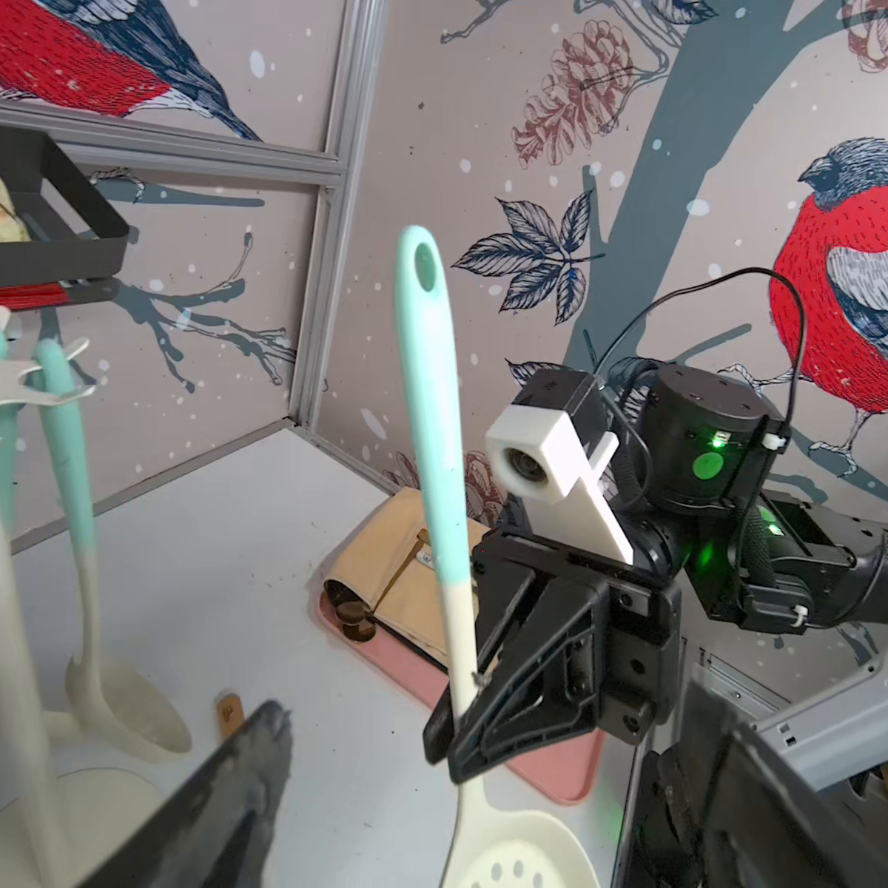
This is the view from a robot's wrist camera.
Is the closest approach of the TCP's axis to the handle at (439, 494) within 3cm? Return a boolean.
True
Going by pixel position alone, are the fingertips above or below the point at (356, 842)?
Above
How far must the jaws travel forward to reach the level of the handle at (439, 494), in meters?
About 0.074m
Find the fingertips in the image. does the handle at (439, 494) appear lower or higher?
Higher
